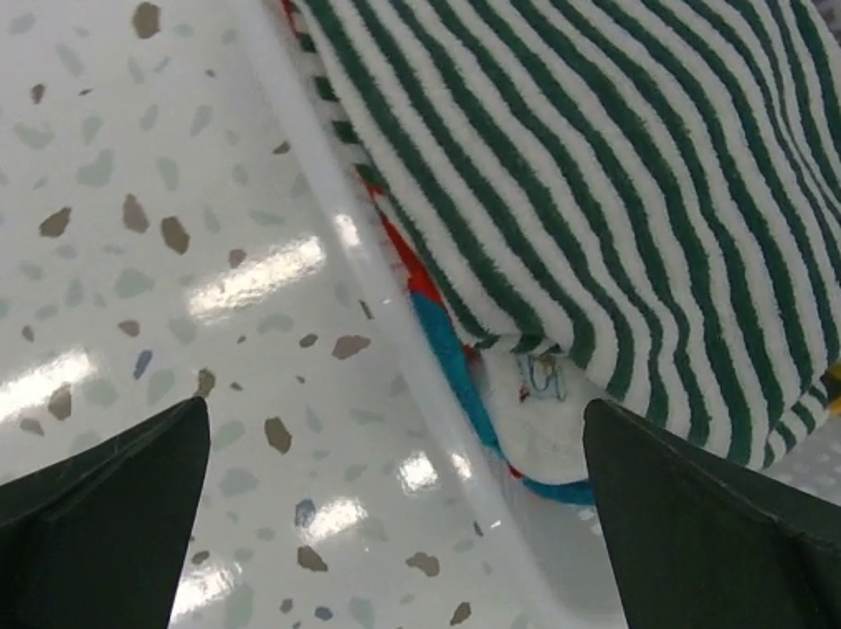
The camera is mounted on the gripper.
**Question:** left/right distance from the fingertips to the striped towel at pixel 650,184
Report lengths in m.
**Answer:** Right 0.094 meters

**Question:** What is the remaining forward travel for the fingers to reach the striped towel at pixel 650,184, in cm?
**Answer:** 11.7 centimeters

